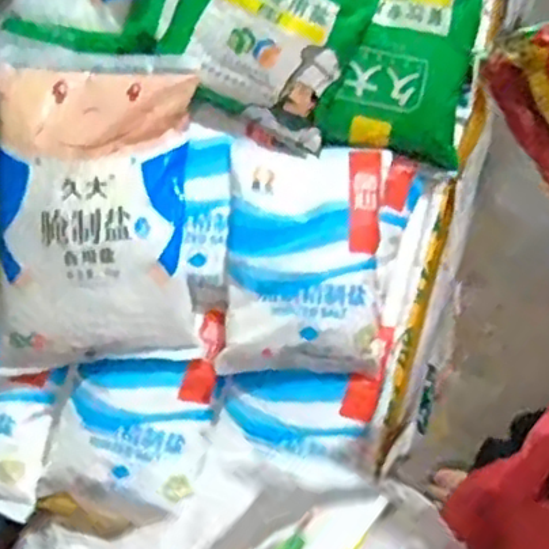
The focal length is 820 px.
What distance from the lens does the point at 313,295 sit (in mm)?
583

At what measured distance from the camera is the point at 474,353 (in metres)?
1.229

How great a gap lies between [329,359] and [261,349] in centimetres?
4.9

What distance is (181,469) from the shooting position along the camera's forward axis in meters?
0.634

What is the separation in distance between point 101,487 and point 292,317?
19.0cm

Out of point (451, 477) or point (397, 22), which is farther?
point (451, 477)

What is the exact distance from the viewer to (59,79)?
1.953 feet

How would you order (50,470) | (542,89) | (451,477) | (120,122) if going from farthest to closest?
(451,477) → (50,470) → (120,122) → (542,89)

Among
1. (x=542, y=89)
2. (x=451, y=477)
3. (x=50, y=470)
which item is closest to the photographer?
(x=542, y=89)

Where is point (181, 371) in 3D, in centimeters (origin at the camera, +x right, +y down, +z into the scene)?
(-6.7, 7.0, 63.5)

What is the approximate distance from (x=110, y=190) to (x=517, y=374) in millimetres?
823

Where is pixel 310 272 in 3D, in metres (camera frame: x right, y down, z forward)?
(0.026, -0.002, 0.583)

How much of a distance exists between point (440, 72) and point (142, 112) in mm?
218

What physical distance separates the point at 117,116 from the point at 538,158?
333mm

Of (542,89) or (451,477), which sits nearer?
(542,89)

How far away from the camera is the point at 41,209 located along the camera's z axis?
578mm

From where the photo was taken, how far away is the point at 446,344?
1.229m

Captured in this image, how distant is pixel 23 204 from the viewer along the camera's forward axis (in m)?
0.578

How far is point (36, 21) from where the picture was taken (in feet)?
2.073

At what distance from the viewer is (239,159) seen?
602 mm

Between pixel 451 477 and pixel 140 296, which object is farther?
pixel 451 477

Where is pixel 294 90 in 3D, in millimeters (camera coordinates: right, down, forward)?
(14, -131, 579)

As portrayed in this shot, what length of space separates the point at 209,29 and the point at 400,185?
185 millimetres
